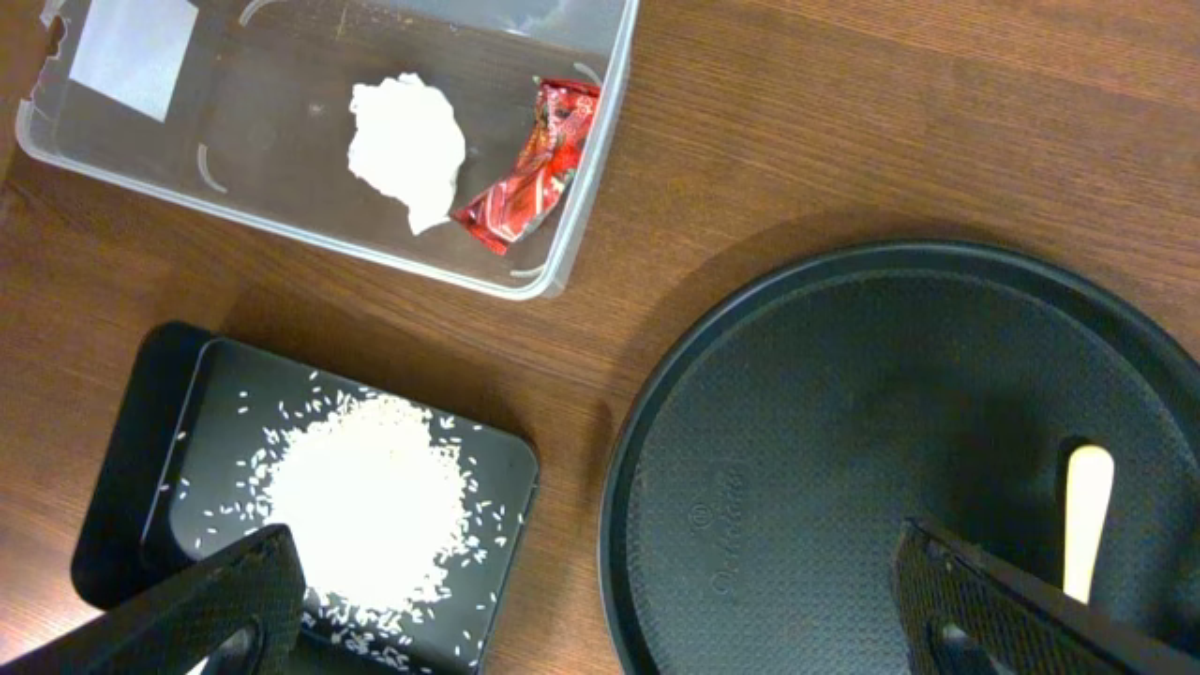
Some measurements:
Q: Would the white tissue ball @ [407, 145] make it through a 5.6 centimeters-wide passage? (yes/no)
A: no
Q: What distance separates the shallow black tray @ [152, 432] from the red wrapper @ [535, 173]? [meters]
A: Looks like 0.310 meters.
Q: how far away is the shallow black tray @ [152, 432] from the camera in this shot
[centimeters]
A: 40.5 centimeters, roughly.
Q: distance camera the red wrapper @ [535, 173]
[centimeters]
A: Roughly 37.0 centimeters from the viewpoint.
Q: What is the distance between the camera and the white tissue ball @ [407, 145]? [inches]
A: 15.3 inches or so.
